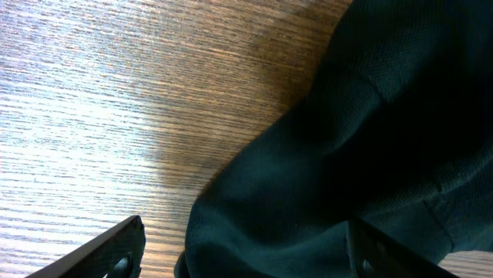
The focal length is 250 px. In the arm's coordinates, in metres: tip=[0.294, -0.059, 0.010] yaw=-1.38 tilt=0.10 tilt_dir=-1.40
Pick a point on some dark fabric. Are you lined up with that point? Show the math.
Dark fabric: at (375, 154)
Spot straight below the gripper: (242, 207)
Gap right in the image ≈ 0.053 m
Gap up in the image ≈ 0.023 m
Image right, in the arm's axes = (cos(yaw), sin(yaw)) = (cos(-1.38), sin(-1.38)) = (0.190, -0.982)
Image up, in the arm's axes = (-sin(yaw), cos(yaw)) = (0.982, 0.190)
Move = gap right · image right + gap up · image up = 0.053 · (0.190, -0.982) + 0.023 · (0.982, 0.190) = (0.033, -0.048) m
Goal = tip + move = (0.294, -0.059) + (0.033, -0.048) = (0.327, -0.107) m
Distance to move = √(0.033² + (-0.048)²) = 0.058 m
Lined up (within 0.02 m)? 0.058 ≥ 0.02, so no
